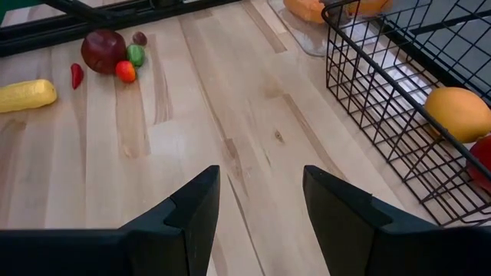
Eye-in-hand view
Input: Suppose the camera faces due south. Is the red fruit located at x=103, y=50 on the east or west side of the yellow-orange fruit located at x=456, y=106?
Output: east
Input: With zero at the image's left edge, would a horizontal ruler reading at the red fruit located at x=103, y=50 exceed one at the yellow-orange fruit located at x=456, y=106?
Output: no
